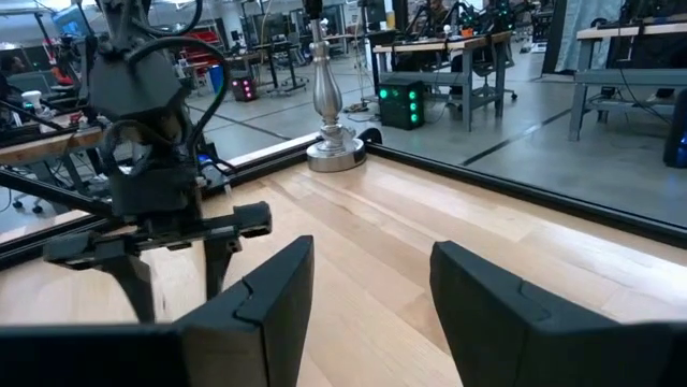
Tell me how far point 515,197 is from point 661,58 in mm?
2807

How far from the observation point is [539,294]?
6.8cm

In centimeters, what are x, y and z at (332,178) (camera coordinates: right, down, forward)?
(-1.9, -2.3, 69.3)

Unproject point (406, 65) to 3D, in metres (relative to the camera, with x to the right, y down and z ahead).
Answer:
(0.707, -1.374, 3.811)

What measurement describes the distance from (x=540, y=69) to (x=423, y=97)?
274.2cm

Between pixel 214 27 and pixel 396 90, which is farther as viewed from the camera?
pixel 214 27

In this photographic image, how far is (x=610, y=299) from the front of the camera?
1.081 ft

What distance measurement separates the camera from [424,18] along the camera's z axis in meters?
3.686

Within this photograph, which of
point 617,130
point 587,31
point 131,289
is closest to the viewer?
point 131,289

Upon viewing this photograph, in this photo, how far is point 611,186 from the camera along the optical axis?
2.138m

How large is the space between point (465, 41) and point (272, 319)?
3622 millimetres

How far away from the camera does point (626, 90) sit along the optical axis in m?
2.713

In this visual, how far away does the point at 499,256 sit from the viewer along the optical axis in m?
0.409

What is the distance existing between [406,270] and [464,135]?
3.203m

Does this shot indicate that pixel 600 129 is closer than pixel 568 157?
No

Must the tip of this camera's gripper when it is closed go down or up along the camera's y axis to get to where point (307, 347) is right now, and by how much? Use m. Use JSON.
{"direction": "down", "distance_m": 0.131}

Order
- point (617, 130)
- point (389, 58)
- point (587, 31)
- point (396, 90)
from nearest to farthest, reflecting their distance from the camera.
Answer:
point (587, 31) → point (617, 130) → point (396, 90) → point (389, 58)

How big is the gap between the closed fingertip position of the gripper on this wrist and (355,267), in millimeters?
331

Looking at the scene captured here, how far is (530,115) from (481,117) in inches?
18.76

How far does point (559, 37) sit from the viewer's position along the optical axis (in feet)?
15.624

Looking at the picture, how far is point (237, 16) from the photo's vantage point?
18.003ft

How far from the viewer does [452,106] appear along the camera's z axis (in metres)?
4.013

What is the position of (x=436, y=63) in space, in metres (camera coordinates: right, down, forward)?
(0.990, -1.325, 3.640)

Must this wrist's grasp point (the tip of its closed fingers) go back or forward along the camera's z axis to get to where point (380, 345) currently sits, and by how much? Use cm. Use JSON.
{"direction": "forward", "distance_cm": 21.3}

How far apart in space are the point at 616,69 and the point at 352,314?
3.134m

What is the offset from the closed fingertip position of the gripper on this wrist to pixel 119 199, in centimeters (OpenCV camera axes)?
(-17.8, -1.2, 15.2)

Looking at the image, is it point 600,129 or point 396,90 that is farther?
point 396,90
